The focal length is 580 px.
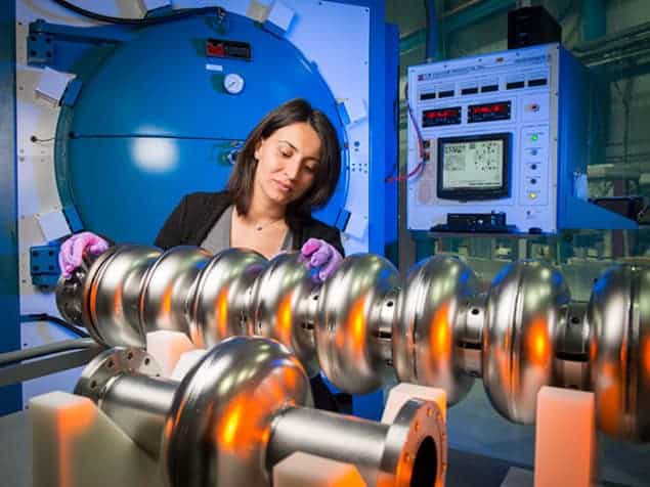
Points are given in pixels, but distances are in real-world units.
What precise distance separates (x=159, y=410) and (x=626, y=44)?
3422 millimetres

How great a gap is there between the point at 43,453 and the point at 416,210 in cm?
254

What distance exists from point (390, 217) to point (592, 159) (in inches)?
67.9

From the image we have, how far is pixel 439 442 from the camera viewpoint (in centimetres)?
43

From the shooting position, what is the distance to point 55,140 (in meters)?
1.78

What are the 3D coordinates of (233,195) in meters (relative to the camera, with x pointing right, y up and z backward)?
(-0.29, 0.15, -1.85)

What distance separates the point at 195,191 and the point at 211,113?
0.28 metres

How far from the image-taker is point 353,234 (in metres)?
2.27

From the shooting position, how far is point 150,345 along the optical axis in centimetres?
75

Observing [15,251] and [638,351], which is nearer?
[638,351]

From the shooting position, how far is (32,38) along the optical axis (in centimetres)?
175

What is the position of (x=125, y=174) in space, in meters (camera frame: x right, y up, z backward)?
(-0.64, 0.22, -1.84)

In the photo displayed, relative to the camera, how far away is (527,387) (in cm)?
54

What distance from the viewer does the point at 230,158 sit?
6.65ft

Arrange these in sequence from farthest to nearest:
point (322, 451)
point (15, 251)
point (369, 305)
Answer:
point (15, 251)
point (369, 305)
point (322, 451)

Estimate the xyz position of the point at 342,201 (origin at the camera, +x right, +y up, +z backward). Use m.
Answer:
(0.07, 0.17, -2.25)

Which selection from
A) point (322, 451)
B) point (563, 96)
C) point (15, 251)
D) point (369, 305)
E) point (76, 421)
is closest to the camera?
point (322, 451)

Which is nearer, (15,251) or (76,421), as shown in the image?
(76,421)

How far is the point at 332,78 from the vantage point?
2.23m

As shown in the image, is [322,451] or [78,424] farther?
[78,424]

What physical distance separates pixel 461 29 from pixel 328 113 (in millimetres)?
2595

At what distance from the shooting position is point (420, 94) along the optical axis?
288 cm

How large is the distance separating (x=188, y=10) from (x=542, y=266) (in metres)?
1.76
